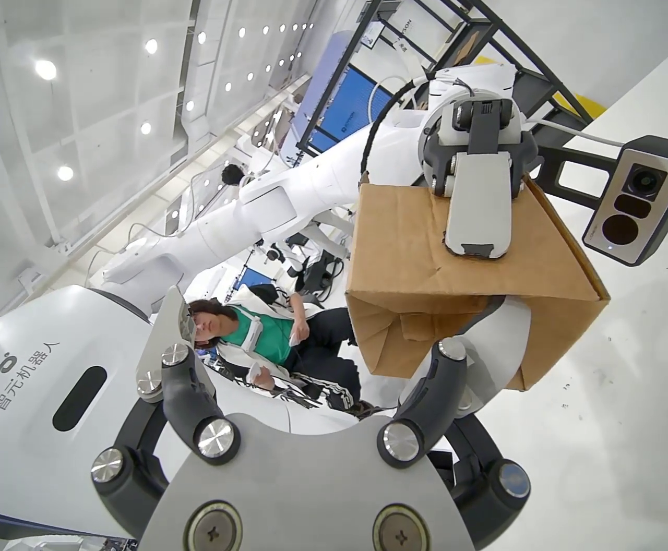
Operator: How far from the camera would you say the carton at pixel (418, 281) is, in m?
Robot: 0.087
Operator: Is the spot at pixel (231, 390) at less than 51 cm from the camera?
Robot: Yes
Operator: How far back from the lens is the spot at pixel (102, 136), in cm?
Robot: 343.5
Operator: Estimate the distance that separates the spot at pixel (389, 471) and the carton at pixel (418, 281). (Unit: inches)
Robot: 2.2
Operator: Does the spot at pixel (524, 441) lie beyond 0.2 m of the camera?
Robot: Yes
